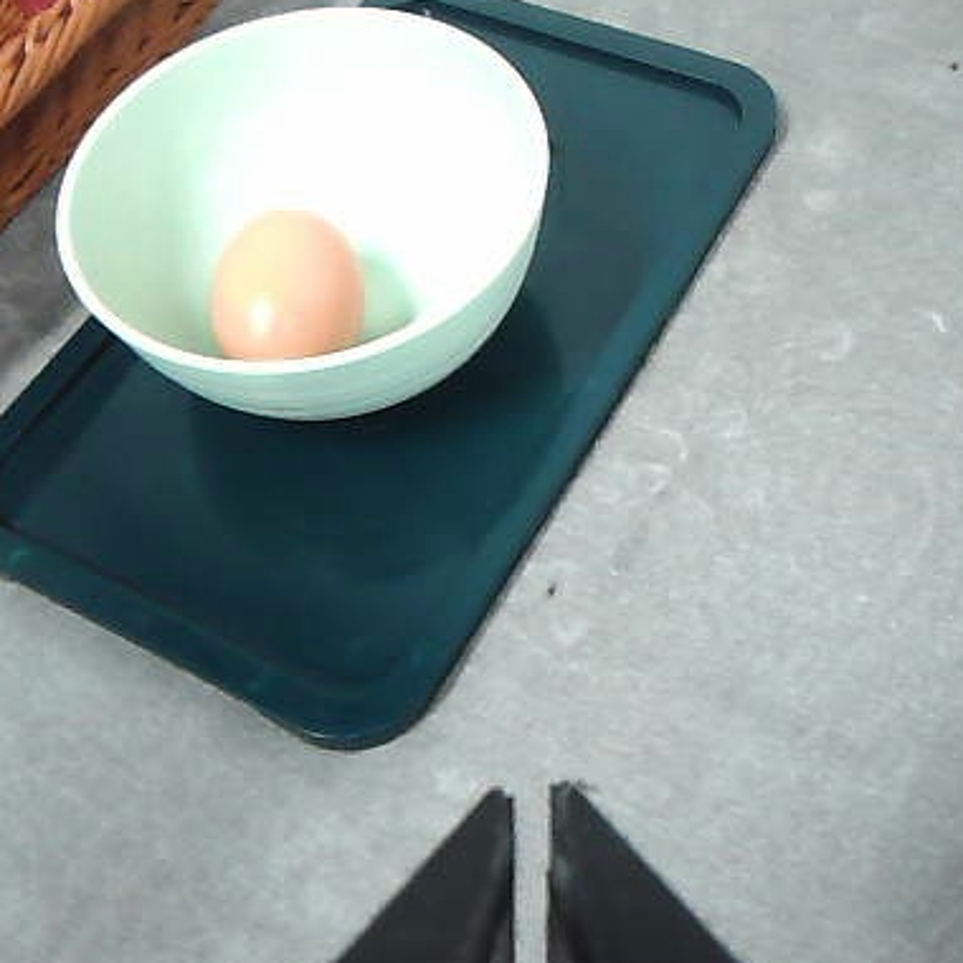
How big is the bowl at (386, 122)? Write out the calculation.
Actual size ~ 12.8 cm
Edge pixels: (68, 169), (533, 247)
Size in pixels = sqrt((533 - 68)**2 + (247 - 169)**2) = 471 px
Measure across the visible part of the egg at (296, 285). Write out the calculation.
Actual size ~ 4.1 cm
Edge pixels: (214, 285), (363, 285)
Size in pixels = 363 - 214 = 149 px
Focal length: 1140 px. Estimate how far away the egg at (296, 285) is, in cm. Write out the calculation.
Depth = focal length * actual size / size in pixels = 1140 * 4.1 / 149 = 31.4 cm
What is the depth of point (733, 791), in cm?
28.6
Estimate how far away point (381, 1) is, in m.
0.429
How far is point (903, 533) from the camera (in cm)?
31.5
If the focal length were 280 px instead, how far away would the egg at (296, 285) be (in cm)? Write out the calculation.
Depth = focal length * actual size / size in pixels = 280 * 4.1 / 149 = 7.7 cm
